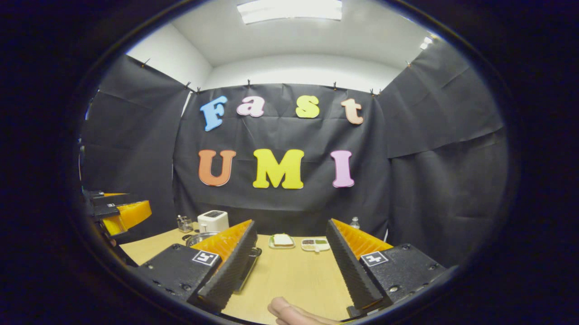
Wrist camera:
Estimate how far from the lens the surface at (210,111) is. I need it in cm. Approximately 104.3 cm.
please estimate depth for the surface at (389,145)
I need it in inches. Looks like 39.5 in.
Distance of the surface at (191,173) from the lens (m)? Estimated at 0.949 m.
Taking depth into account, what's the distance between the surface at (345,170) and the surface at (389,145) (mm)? roughly 481 mm
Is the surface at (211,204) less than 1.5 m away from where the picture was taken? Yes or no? yes
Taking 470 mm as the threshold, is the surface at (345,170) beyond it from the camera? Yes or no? yes
